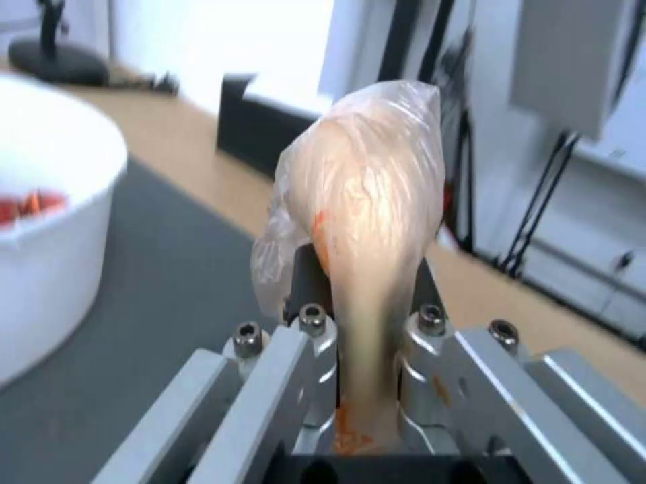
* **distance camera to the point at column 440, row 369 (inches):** 3.4
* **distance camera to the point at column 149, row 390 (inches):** 9.5
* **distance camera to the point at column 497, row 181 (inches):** 100.7
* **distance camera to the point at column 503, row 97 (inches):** 93.9
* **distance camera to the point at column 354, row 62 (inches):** 27.7
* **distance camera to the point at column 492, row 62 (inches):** 93.3
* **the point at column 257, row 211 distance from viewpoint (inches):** 17.9
